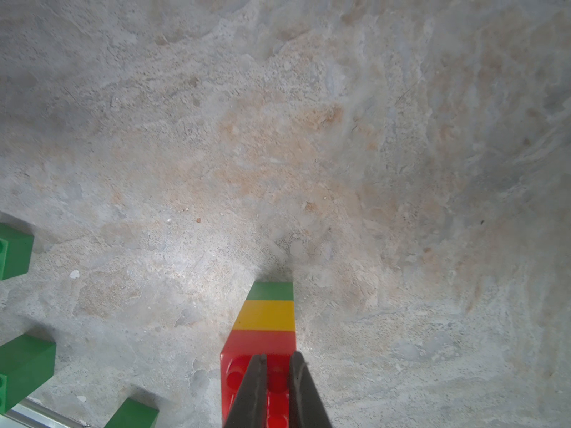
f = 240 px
From the lens, pixel (433, 22) is about 6.8 in away.
Pixel (38, 385) lies at a distance from pixel (433, 22) of about 16.0 in.
The camera sees pixel (81, 112) at a depth of 7.2 in.
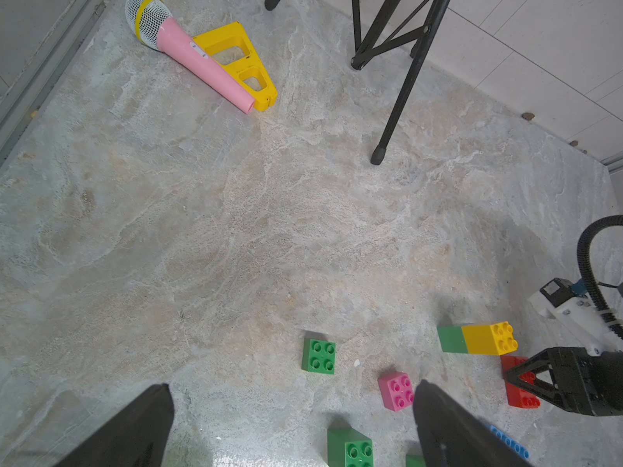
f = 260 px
From the lens, pixel (350, 100) is about 17.4 in away.
Pixel (95, 352) lies at a distance from pixel (123, 337) of about 0.9 in.
The camera sees pixel (585, 49) at a depth of 21.0 in.
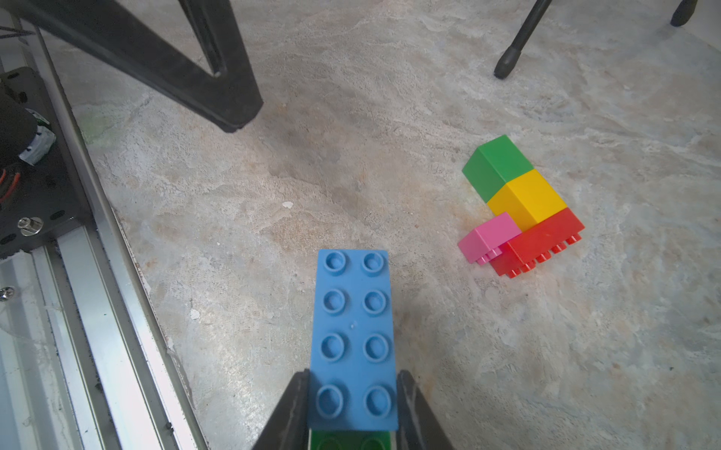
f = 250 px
From the lens, pixel (147, 299) is about 7.9 in away.
Pixel (222, 194) lies at a distance from pixel (65, 408) of about 6.8 in.
The camera sees pixel (293, 319) at a depth of 7.7 in.
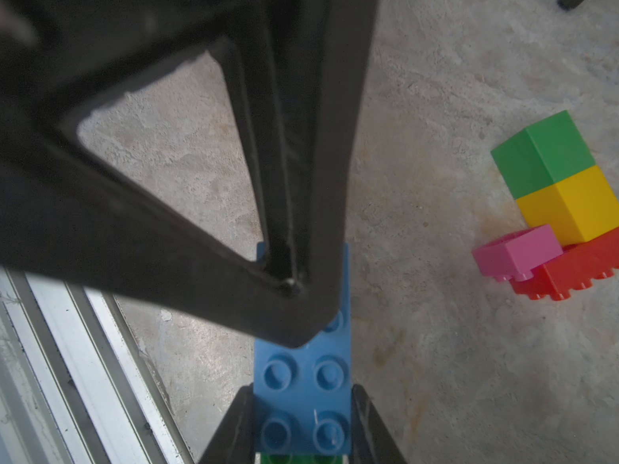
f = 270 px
From the lens, pixel (575, 417) is about 7.3 in away.
Pixel (173, 154) lies at a distance from pixel (382, 231) of about 6.5 in.
The camera sees pixel (173, 154) at a depth of 7.9 in.
